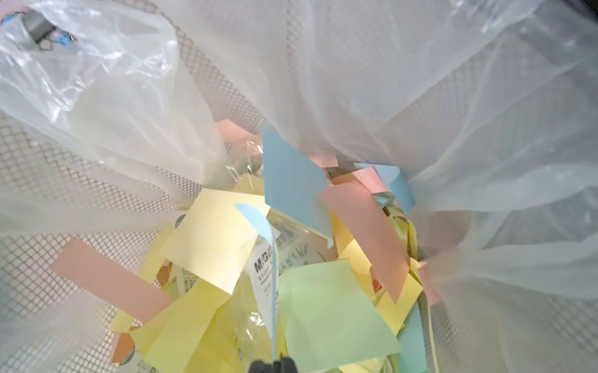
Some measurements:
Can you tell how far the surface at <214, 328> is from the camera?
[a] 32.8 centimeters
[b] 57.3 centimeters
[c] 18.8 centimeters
c
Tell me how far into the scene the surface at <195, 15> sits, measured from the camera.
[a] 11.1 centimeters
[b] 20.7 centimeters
a
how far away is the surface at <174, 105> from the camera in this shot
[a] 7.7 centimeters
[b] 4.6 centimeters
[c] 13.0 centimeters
c
